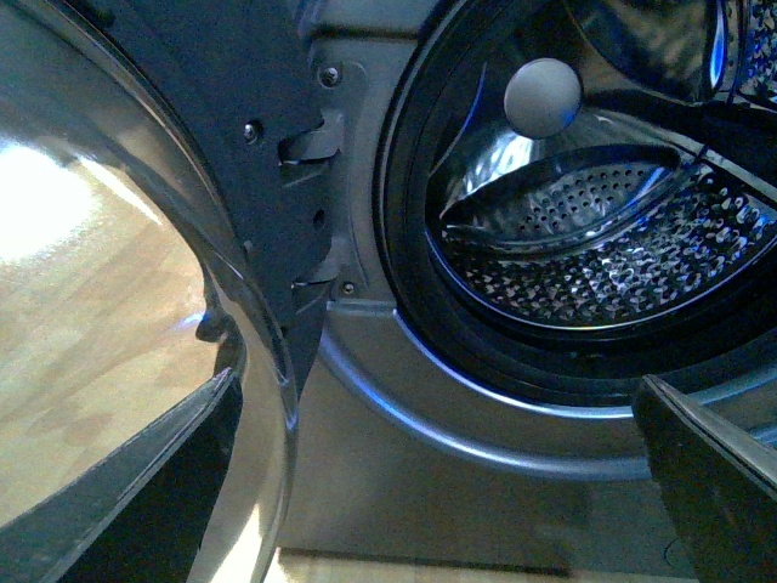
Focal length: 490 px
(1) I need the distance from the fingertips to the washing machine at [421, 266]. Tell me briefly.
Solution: Estimated at 27.1 cm.
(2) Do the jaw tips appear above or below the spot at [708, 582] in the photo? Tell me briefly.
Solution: In the photo, the jaw tips are above the spot at [708, 582].
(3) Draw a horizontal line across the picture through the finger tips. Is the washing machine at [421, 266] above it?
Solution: Yes.
